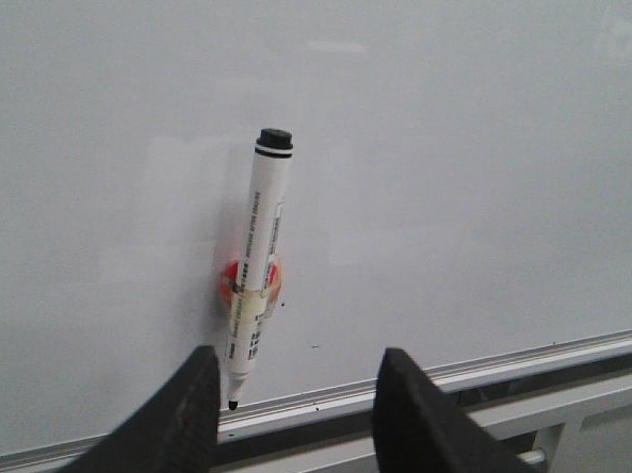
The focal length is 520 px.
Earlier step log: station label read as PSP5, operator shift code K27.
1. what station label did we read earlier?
The station label was read as PSP5.
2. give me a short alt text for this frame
White pen-like object against pale board
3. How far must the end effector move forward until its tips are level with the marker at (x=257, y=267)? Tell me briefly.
10.9 centimeters ahead.
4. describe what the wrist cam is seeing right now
A white marker-like stick with a black end is upright against a smooth grey-white surface, with a round red thing behind it. A metallic rail or ledge runs along the bottom of the surface. Two dark, blurry gripper fingers show at the lower edge.
